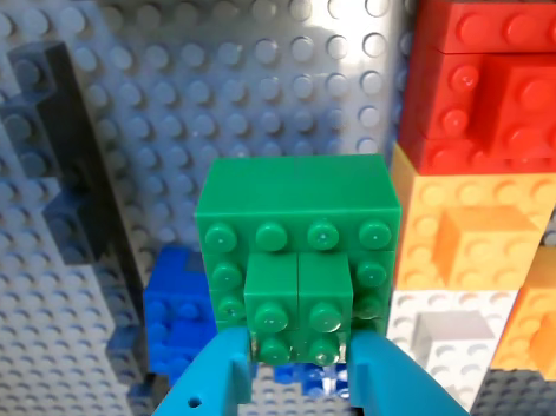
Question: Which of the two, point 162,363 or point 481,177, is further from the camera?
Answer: point 162,363

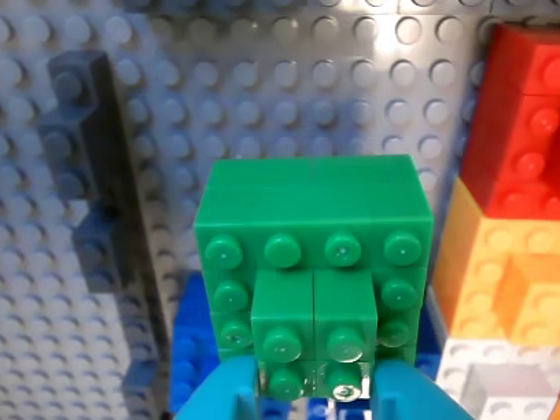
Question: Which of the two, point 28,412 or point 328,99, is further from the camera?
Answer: point 28,412

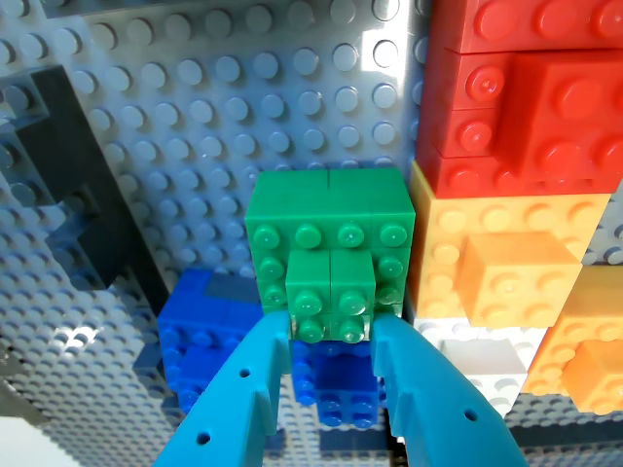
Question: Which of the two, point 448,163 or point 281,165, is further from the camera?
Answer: point 281,165

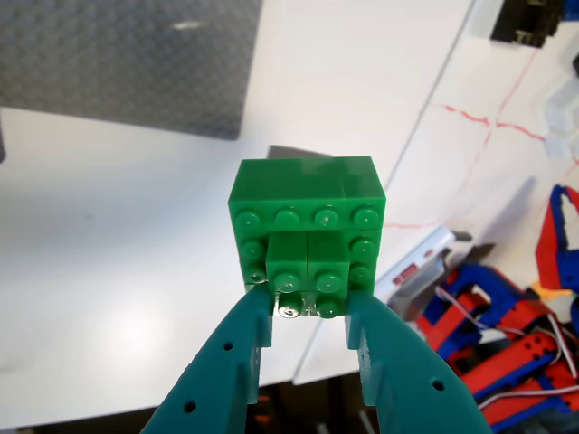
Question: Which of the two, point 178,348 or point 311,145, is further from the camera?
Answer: point 178,348

